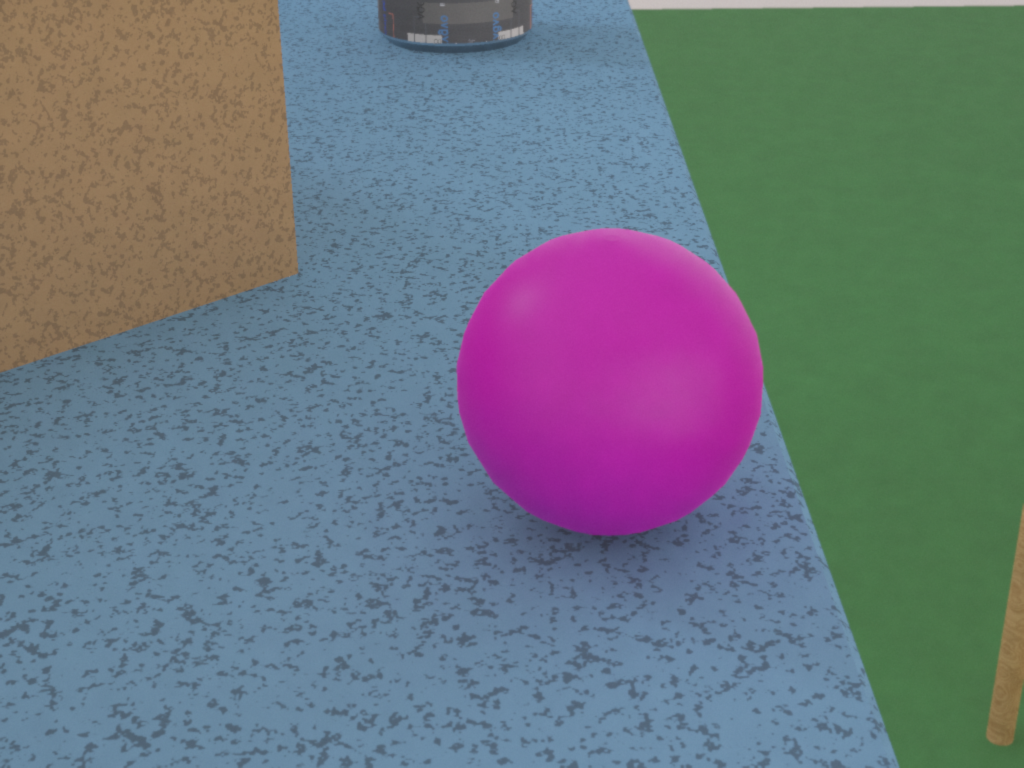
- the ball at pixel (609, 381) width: 55 millimeters.
